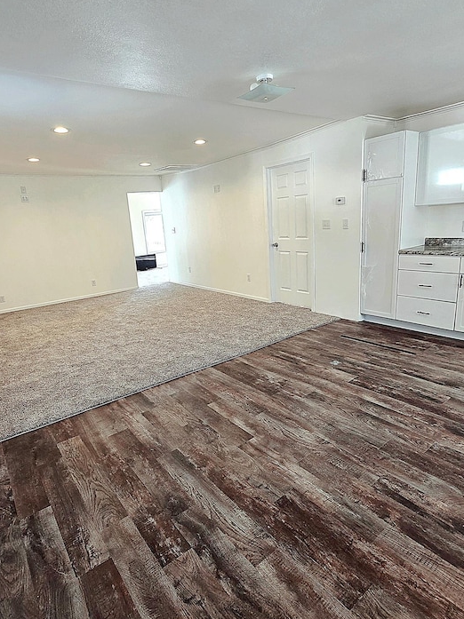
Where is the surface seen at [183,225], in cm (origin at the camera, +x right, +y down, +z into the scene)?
(-100, -174, 748)

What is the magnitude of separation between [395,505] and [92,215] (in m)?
6.85

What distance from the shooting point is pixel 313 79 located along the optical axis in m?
2.74

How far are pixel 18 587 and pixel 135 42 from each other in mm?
2640

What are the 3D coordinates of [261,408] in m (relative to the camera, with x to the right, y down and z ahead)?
(0.22, 0.73, 2.67)

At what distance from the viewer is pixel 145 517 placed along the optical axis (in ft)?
5.74

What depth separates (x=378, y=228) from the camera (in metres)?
4.18

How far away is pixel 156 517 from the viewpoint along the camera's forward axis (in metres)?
1.75

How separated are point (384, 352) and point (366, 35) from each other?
2.58 metres

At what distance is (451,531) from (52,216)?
7.00 metres

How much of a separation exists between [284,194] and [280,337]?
90.7 inches

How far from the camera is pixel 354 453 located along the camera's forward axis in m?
2.13

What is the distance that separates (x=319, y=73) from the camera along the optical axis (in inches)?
103

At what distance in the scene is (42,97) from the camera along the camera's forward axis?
2721 mm

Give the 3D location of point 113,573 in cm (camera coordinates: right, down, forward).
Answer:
(-49, 108, 147)

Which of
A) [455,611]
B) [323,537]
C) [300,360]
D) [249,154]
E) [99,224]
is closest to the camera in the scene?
[455,611]

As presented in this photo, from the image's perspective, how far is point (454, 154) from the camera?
3.68 m

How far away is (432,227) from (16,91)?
4257 millimetres

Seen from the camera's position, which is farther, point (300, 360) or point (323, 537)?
point (300, 360)

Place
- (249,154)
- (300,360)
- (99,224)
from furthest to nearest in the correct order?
(99,224) → (249,154) → (300,360)

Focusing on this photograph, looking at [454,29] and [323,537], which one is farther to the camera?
[454,29]

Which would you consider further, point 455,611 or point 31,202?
point 31,202

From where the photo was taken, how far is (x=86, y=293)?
281 inches
